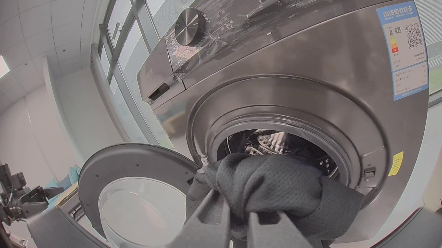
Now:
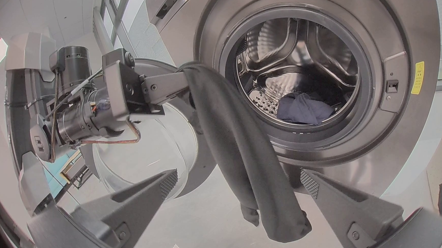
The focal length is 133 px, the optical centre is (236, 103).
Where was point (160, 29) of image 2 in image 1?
[154, 108]
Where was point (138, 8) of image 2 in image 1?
[132, 50]
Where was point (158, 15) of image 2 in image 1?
[150, 97]
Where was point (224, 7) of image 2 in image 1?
[210, 109]
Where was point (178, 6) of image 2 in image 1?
[167, 97]
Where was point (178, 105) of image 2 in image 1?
[176, 185]
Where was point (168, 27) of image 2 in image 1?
[161, 110]
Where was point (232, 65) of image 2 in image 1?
[223, 147]
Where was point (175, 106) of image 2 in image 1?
[174, 185]
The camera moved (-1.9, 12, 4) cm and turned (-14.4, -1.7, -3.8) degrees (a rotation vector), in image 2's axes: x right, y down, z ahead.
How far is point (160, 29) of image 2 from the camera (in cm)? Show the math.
Match in image 1: (154, 108)
Lens distortion: too large to triangulate
Estimated depth: about 31.4 cm
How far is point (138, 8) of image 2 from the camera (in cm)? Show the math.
Match in image 1: (132, 50)
Lens distortion: too large to triangulate
Estimated depth: about 132.4 cm
